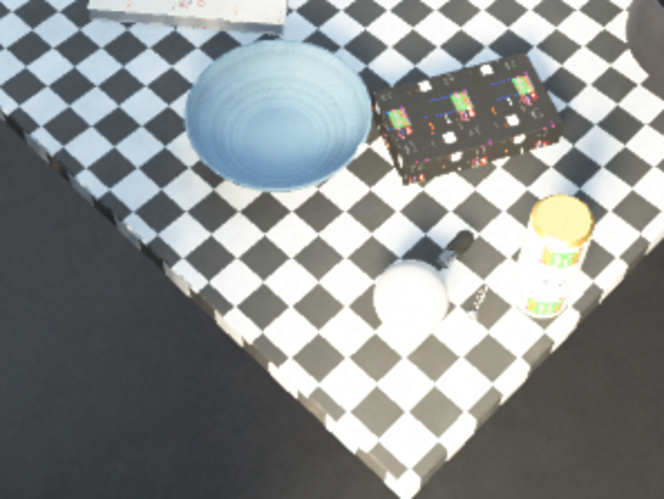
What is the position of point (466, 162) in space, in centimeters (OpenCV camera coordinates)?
(13.1, -8.6, 117.7)

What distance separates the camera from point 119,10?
1265 mm

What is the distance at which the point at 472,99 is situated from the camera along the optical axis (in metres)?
1.19

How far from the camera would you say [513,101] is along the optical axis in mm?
1188

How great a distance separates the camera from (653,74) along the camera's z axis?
124.3 cm

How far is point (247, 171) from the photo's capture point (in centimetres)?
117.8

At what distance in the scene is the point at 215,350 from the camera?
2118 millimetres

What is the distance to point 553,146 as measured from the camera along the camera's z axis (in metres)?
1.20

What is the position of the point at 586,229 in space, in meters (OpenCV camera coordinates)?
(0.210, -0.017, 1.000)

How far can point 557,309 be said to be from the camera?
1.10 meters

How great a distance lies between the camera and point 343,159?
116.2 centimetres
